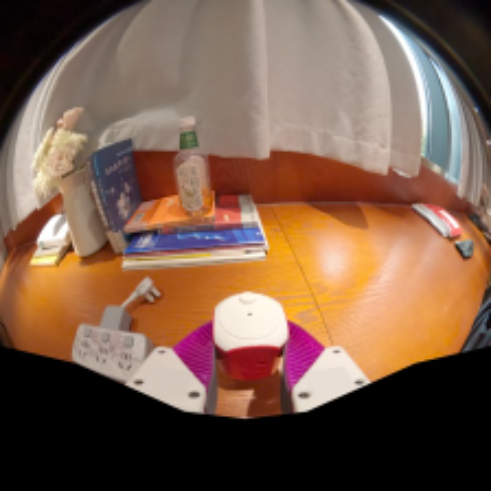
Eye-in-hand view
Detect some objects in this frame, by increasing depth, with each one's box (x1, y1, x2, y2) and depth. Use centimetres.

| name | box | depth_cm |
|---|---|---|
| dark blue book | [88, 140, 142, 252] | 30.8 |
| clear glass bottle | [173, 116, 213, 217] | 31.8 |
| blue book | [123, 228, 265, 254] | 36.6 |
| orange book | [125, 195, 215, 235] | 40.1 |

